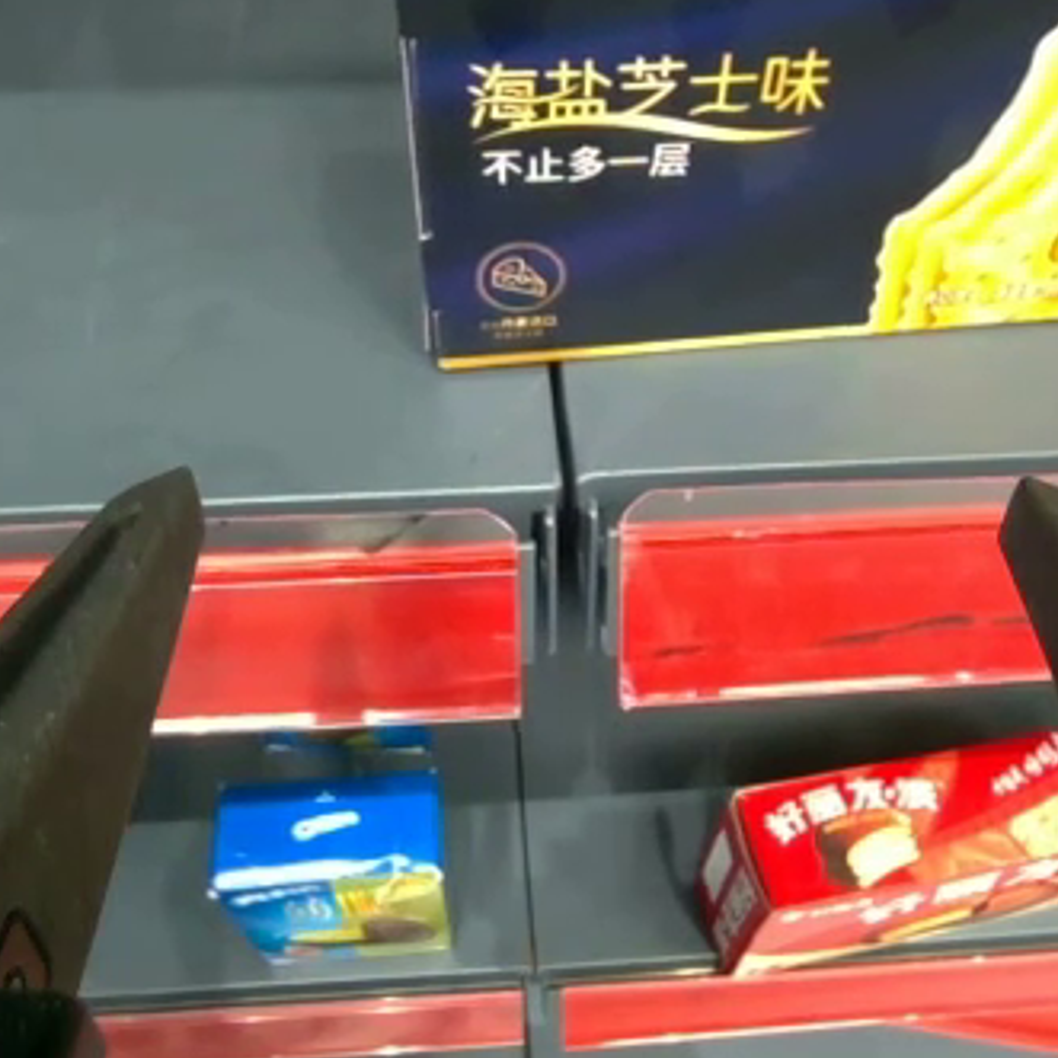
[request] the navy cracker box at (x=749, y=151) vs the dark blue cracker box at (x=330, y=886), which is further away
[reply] the dark blue cracker box
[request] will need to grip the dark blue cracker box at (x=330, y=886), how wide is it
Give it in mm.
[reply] 96 millimetres
